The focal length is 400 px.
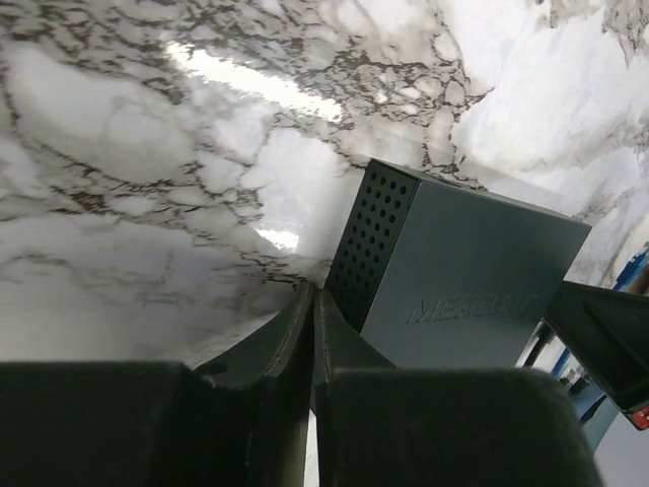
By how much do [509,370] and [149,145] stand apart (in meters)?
0.095

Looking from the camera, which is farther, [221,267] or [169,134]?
[221,267]

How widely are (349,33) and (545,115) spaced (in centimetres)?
12.6

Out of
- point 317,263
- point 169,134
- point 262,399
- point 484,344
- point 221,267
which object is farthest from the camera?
point 484,344

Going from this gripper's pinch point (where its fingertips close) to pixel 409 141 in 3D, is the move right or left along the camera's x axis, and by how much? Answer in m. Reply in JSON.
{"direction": "right", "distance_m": 0.037}

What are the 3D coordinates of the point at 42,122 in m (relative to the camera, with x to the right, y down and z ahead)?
(-0.061, -0.027, 0.084)

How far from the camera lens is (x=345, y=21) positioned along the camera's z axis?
113 mm

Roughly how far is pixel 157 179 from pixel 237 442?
0.243 ft

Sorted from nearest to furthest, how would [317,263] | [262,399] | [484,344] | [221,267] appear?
[262,399]
[221,267]
[317,263]
[484,344]

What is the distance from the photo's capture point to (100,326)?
11.2 centimetres

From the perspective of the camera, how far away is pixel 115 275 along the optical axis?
10.8cm

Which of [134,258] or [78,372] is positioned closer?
[78,372]

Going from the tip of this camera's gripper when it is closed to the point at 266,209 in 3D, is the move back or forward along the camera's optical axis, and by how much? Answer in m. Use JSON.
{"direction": "back", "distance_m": 0.023}

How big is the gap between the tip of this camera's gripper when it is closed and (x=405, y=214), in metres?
0.048

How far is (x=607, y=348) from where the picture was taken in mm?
228

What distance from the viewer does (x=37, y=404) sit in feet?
0.106

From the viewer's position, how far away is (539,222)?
183 millimetres

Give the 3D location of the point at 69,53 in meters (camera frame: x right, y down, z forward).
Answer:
(-0.054, -0.041, 0.082)

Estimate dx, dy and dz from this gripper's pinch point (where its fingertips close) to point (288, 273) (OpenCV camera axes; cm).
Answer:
(-0.8, -1.0, -0.6)

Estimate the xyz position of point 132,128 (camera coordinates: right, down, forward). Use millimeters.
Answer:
(-47, -29, 94)

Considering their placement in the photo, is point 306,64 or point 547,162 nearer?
point 306,64

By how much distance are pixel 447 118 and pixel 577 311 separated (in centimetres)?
16.2

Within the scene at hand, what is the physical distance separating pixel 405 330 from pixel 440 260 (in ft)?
0.101

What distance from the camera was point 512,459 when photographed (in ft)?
0.098

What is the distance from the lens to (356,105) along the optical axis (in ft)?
0.418

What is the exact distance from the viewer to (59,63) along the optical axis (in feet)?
0.268

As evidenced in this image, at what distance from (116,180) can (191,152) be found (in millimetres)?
20
